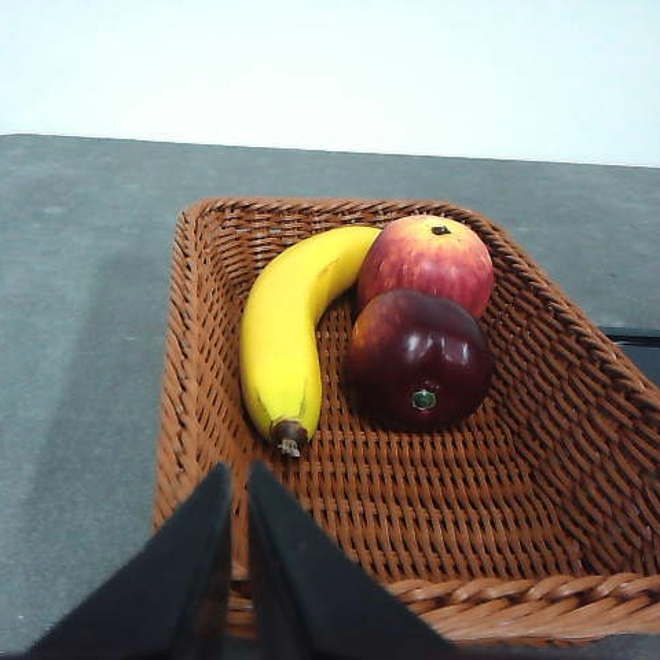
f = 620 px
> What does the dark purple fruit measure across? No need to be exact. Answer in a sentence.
Measured across, the dark purple fruit comes to 6 centimeters.
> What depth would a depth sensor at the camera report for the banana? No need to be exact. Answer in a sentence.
The camera is separated from the banana by 33 centimeters.
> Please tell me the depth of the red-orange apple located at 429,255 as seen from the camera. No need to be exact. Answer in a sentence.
The range from the camera to the red-orange apple located at 429,255 is 32 centimeters.
